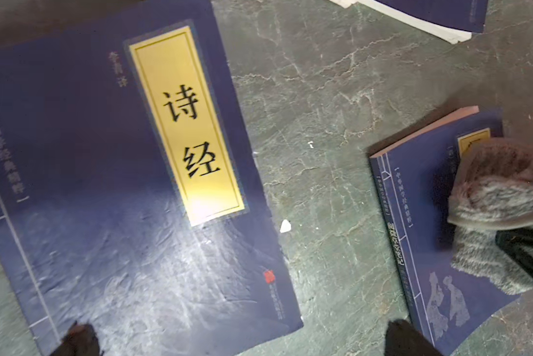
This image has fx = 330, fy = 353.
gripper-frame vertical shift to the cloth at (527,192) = Down 4.6 centimeters
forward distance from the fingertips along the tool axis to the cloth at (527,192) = 14.2 centimeters
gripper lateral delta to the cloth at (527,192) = Right 21.2 centimeters
